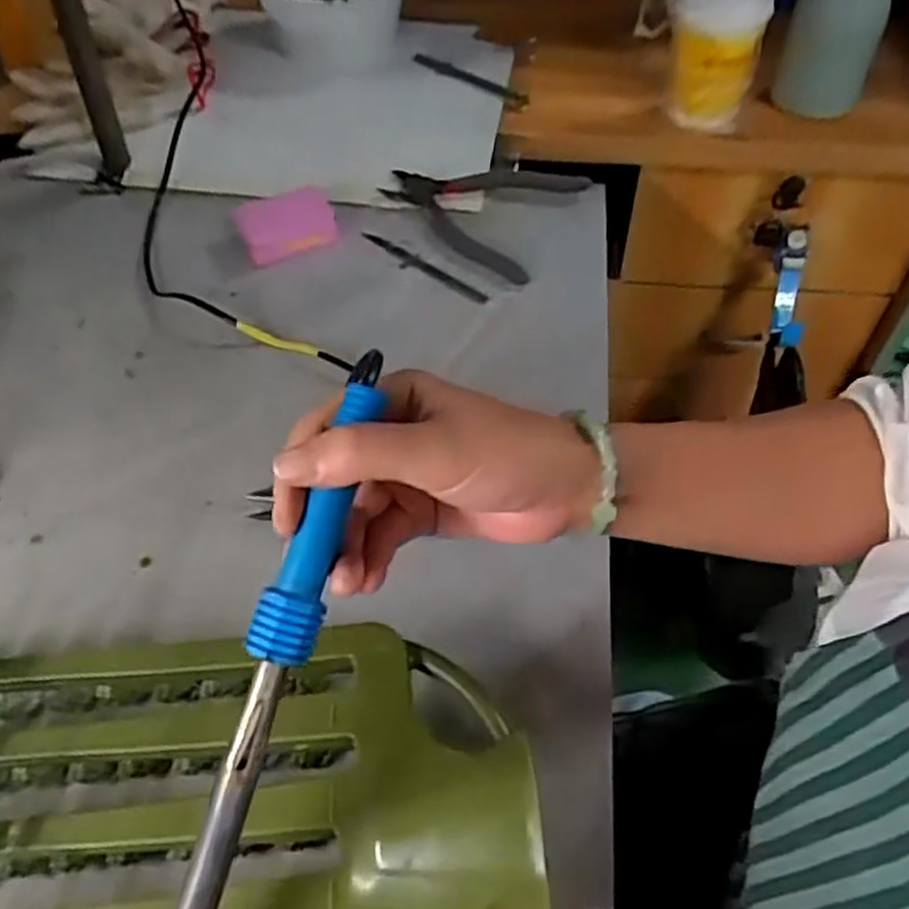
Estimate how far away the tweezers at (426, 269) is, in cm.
64.0
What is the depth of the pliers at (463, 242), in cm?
67.5
